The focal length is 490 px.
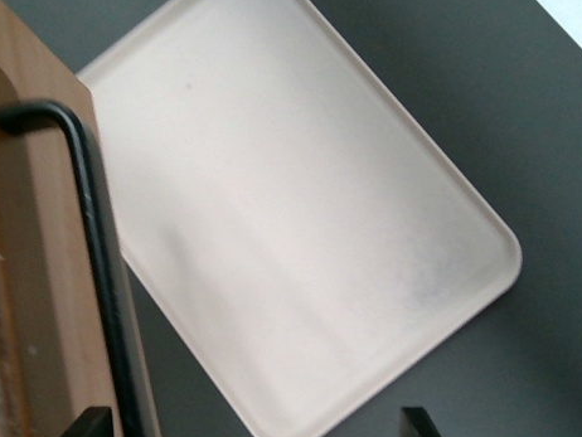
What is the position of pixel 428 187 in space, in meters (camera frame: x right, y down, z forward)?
(0.116, -0.026, 0.415)

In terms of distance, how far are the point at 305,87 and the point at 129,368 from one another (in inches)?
13.11

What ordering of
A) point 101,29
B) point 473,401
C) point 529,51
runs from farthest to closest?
point 101,29 > point 529,51 > point 473,401

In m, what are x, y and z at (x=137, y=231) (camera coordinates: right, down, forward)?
(-0.138, 0.012, 0.435)

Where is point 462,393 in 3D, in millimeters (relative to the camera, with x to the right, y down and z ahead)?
(141, 144, 391)

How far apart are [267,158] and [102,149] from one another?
6.13 inches

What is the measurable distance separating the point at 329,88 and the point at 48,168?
288 millimetres

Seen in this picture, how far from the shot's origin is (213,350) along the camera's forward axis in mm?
412

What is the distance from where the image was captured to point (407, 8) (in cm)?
43.7

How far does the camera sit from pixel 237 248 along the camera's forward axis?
424mm

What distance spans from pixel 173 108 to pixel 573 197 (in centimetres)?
35.3

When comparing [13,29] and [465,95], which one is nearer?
[13,29]

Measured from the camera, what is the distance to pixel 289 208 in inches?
16.71

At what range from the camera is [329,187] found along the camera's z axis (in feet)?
1.390

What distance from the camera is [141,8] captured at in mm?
463

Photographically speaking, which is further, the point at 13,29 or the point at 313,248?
the point at 313,248

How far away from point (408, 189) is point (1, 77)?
31.3cm

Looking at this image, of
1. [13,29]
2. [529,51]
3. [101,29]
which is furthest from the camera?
[101,29]

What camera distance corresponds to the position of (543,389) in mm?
386

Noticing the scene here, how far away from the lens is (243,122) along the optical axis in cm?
44.0

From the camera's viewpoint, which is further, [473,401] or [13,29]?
[473,401]

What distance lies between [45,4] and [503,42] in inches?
16.90

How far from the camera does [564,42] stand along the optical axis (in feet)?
1.379
